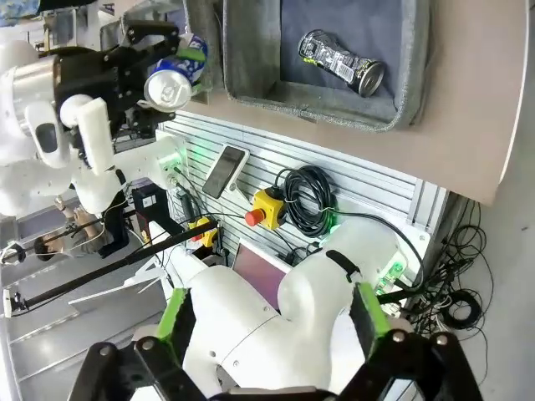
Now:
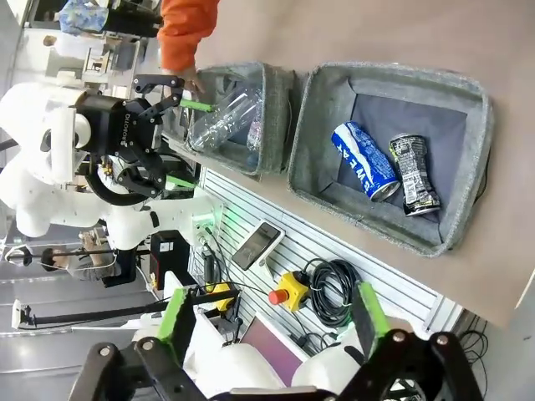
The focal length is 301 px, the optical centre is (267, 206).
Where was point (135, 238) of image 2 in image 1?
[107, 196]
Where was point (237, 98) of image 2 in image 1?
hidden
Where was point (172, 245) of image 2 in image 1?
[154, 198]
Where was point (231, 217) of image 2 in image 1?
[196, 150]
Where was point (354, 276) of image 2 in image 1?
[324, 180]
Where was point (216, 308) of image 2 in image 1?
[202, 245]
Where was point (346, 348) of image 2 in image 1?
[328, 253]
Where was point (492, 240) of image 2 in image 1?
[456, 107]
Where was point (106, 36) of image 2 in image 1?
[44, 16]
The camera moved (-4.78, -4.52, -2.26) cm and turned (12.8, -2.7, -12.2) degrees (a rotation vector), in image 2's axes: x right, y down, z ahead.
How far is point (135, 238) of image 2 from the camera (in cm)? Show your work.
Same point in image 1: (107, 196)
Lens distortion: too large to triangulate
Depth by eye ~ 94.5 cm
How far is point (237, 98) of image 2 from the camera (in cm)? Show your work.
Same point in image 1: hidden, so can't triangulate
Depth by eye ~ 73.3 cm
